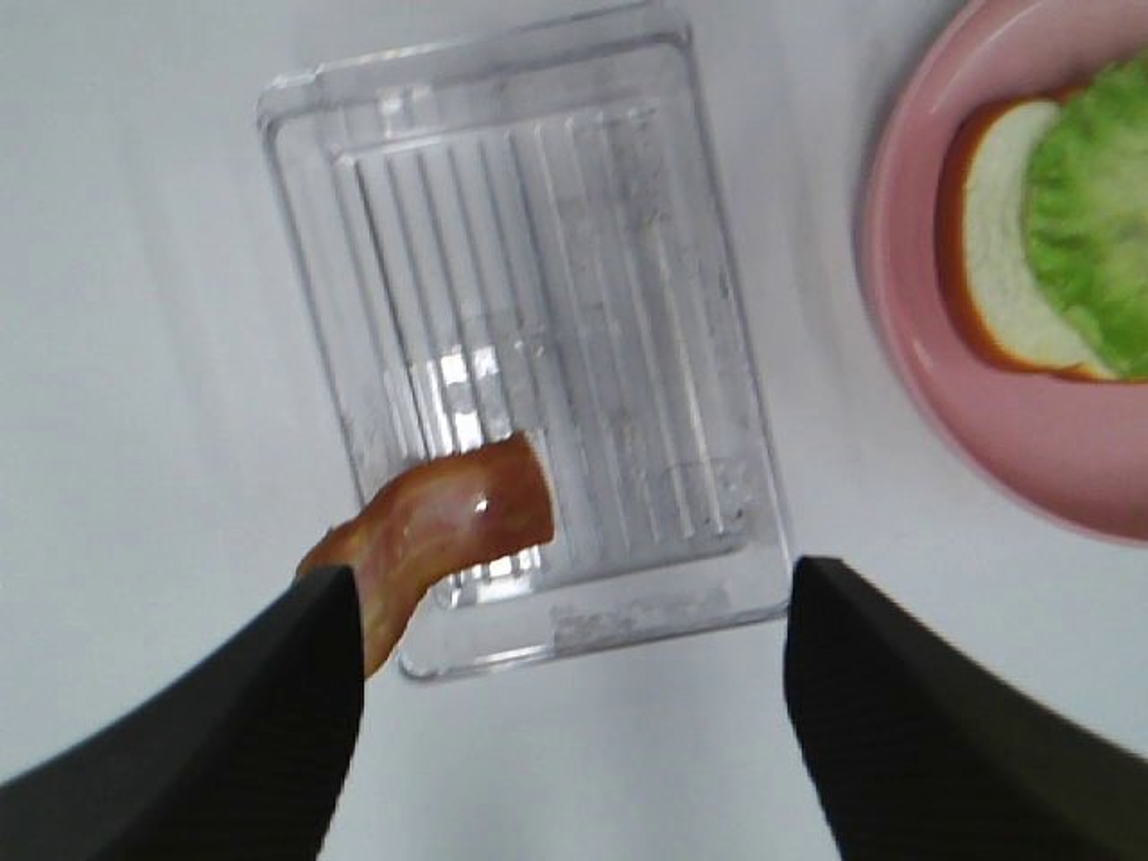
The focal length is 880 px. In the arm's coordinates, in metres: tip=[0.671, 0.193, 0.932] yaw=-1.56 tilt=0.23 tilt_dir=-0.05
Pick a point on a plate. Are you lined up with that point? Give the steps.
Plate: at (1062, 443)
Going straight down, the gripper lands at: (553, 406)
Error right in the picture ≈ 0.182 m
Error up in the picture ≈ -0.009 m
Picture right, in the arm's axes = (cos(yaw), sin(yaw)) = (cos(-1.56), sin(-1.56)) = (0.011, -1.000)
Picture up, in the arm's axes = (-sin(yaw), cos(yaw)) = (1.000, 0.011)
Move = error right × picture right + error up × picture up = 0.182 × (0.011, -1.000) + (-0.009) × (1.000, 0.011) = (-0.007, -0.182) m
Goal = tip + move = (0.671, 0.193) + (-0.007, -0.182) = (0.664, 0.011) m
Length of the move = √((-0.007)² + (-0.182)²) = 0.182 m
Lined up (within 0.02 m)? 0.182 ≥ 0.02, so no
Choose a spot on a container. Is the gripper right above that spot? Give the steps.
Container: at (504, 207)
Going straight down, the gripper lands at: (553, 406)
Error right in the picture ≈ -0.017 m
Error up in the picture ≈ 0.071 m
Picture right, in the arm's axes = (cos(yaw), sin(yaw)) = (cos(-1.56), sin(-1.56)) = (0.011, -1.000)
Picture up, in the arm's axes = (-sin(yaw), cos(yaw)) = (1.000, 0.011)
Move = error right × picture right + error up × picture up = -0.017 × (0.011, -1.000) + 0.071 × (1.000, 0.011) = (0.071, 0.018) m
Goal = tip + move = (0.671, 0.193) + (0.071, 0.018) = (0.742, 0.211) m
Length of the move = √(0.071² + 0.018²) = 0.073 m
Lined up (within 0.02 m)? 0.073 ≥ 0.02, so no
